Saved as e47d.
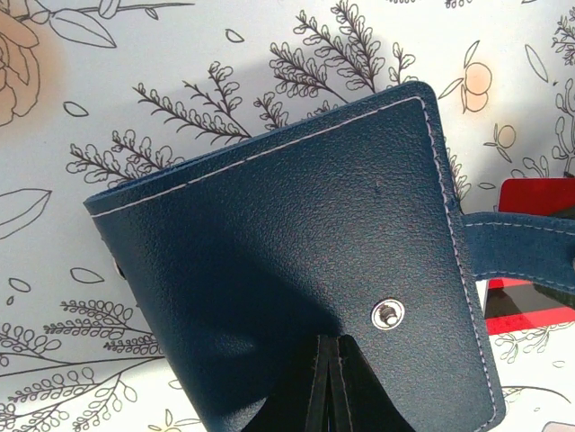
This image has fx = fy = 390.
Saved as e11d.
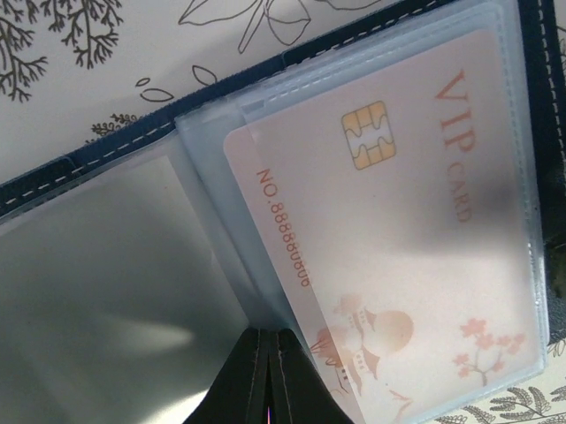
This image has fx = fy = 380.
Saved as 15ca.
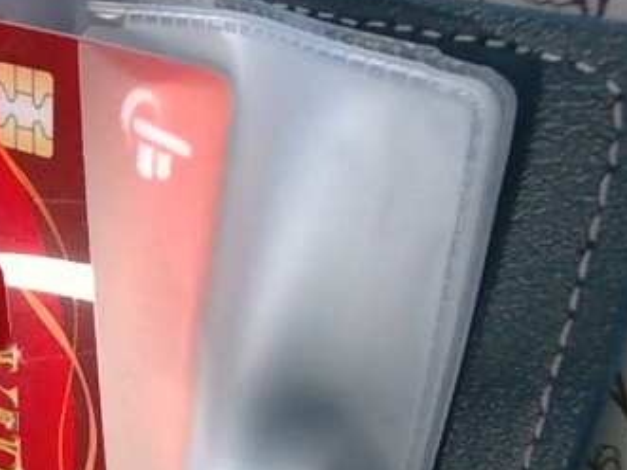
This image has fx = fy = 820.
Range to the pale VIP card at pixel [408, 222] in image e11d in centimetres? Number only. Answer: 8.2
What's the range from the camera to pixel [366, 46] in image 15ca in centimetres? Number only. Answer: 7.6
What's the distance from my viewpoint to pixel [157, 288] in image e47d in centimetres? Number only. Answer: 8.2
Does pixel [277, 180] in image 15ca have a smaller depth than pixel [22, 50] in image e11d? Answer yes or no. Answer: no
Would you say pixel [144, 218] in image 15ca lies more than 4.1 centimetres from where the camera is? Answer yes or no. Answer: yes
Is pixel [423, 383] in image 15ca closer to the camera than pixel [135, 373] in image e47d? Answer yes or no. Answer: yes
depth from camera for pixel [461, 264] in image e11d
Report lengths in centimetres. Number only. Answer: 8.8
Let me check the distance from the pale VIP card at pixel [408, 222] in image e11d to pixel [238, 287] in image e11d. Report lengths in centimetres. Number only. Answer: 4.0
